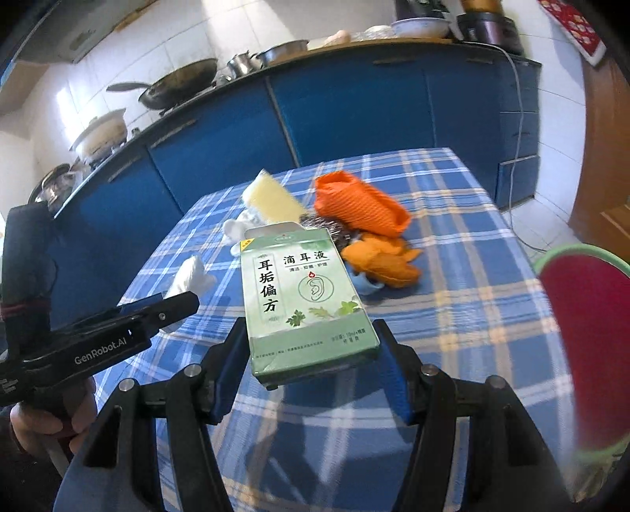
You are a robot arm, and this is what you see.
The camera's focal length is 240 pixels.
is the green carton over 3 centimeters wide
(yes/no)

yes

